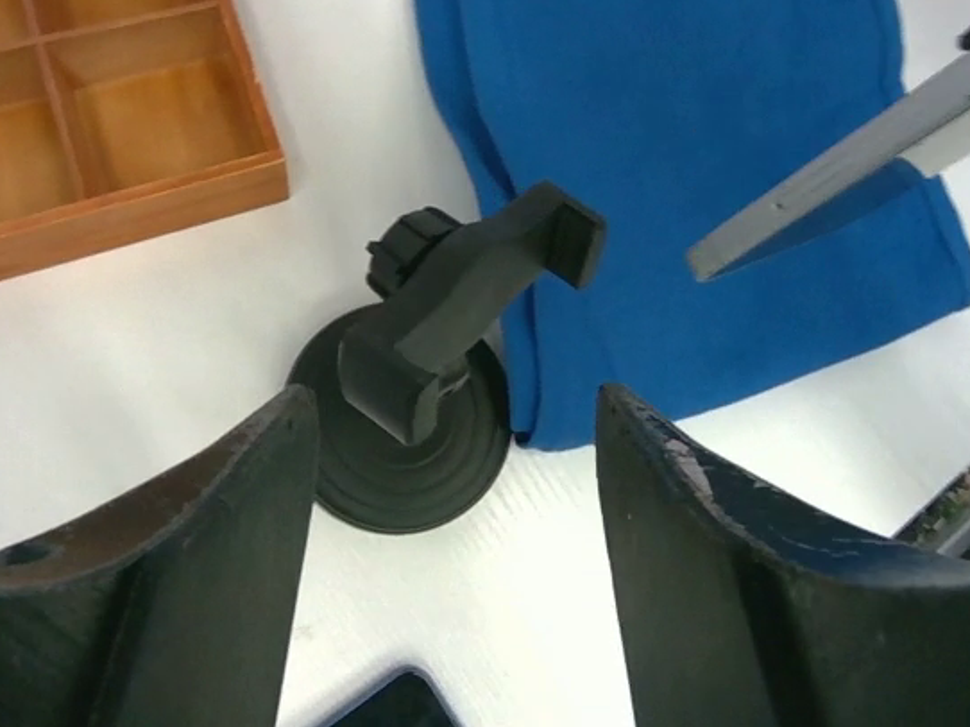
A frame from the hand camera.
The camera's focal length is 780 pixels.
how much left or right till im lined up with the blue cloth at (655, 9) Answer: 11.0 centimeters to the right.
Determine if the end effector, advanced 20 centimeters along its pointing direction, would still be short of the blue cloth at (655, 9). Yes or no? Answer: Yes.
